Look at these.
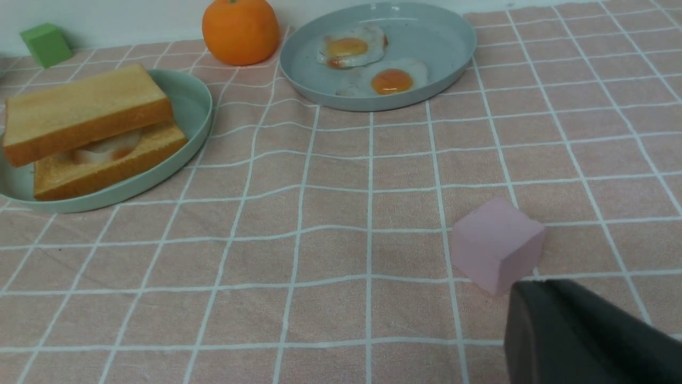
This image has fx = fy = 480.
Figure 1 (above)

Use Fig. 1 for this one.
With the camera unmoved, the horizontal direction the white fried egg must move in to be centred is right.
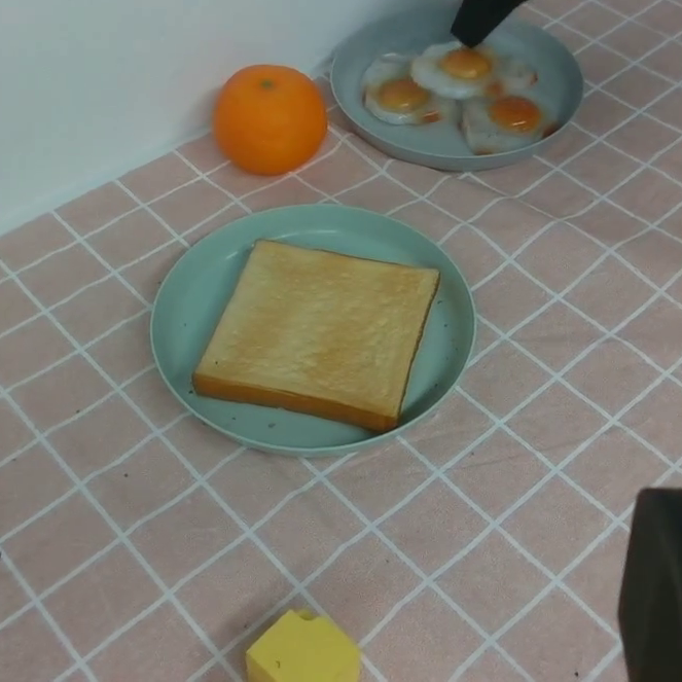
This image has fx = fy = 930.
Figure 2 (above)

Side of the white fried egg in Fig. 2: right.
